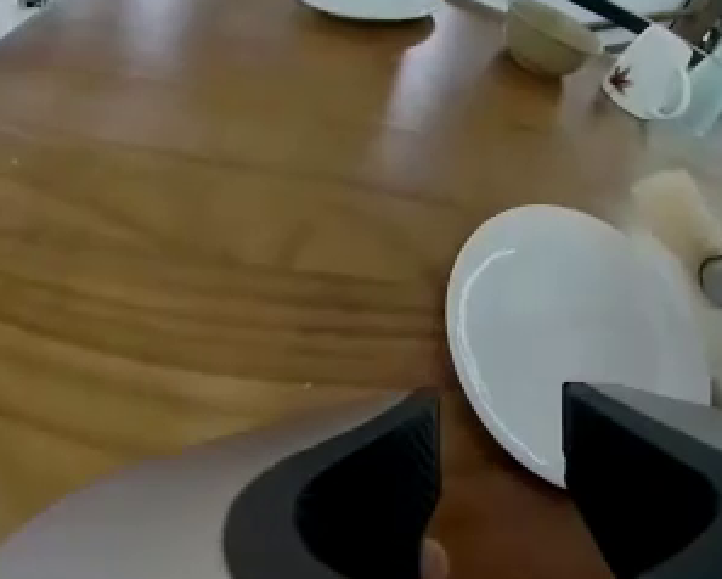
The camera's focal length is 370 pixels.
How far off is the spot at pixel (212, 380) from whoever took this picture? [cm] 13.9
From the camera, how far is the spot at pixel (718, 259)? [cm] 12.4
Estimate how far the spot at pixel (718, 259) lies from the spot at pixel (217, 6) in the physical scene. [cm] 39.7
